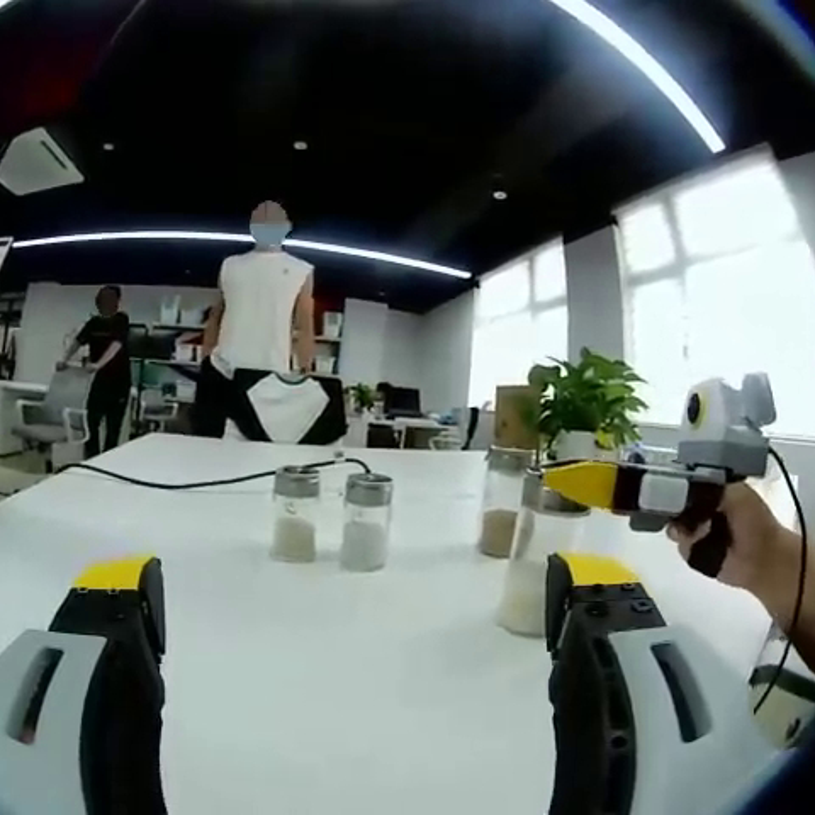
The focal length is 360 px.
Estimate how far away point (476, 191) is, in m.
2.52
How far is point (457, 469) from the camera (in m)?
0.94
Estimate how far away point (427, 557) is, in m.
0.35
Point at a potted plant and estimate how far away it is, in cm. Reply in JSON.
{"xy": [590, 403], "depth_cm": 79.9}
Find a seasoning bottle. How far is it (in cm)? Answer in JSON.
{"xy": [367, 525], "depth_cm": 31.5}
